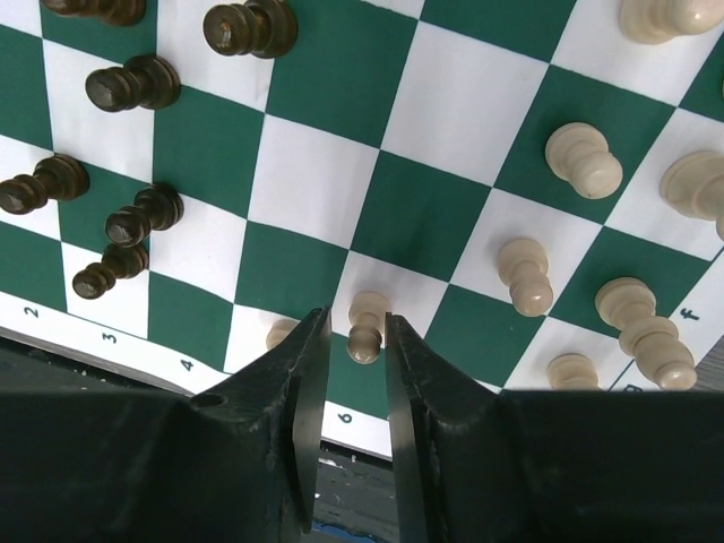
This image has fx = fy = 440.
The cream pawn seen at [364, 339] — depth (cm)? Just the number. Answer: 14.2
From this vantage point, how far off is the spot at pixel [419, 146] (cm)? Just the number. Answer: 13.5
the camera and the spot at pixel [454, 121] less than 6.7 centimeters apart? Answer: no
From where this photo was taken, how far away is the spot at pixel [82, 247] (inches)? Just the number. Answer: 6.8
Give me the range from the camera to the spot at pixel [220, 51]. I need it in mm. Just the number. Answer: 106
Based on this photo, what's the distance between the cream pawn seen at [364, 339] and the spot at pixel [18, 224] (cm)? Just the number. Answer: 14.6
